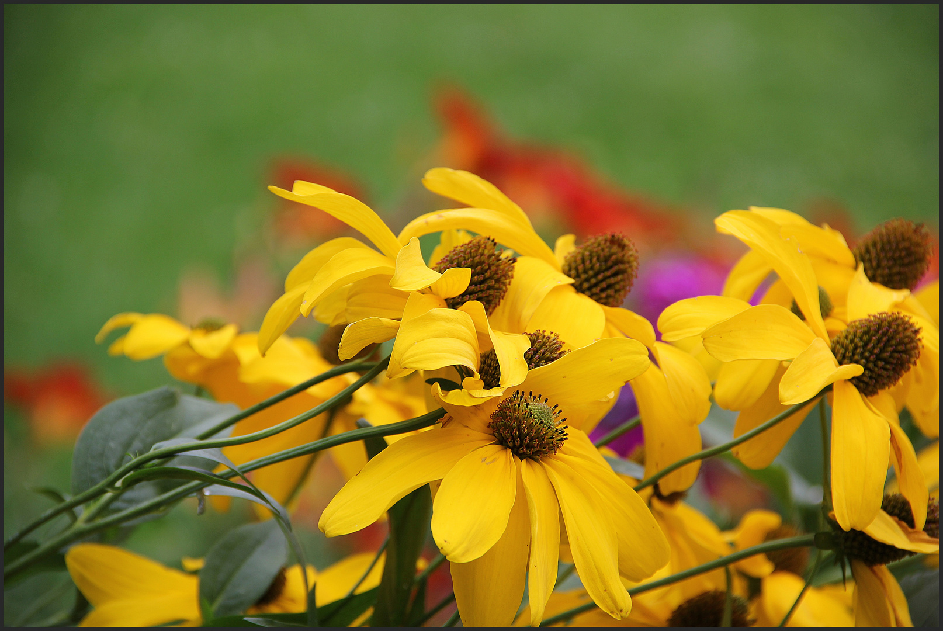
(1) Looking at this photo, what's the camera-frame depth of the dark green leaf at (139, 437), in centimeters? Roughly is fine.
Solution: 30 centimeters
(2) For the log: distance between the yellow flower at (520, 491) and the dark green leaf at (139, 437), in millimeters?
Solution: 121 millimeters
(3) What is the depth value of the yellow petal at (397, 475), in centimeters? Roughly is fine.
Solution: 23 centimeters
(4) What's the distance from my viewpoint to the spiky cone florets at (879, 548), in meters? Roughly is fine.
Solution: 0.29 meters
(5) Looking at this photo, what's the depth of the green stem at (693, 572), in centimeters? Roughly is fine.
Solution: 27 centimeters
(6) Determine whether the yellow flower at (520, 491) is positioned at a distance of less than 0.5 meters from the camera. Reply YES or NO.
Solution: YES
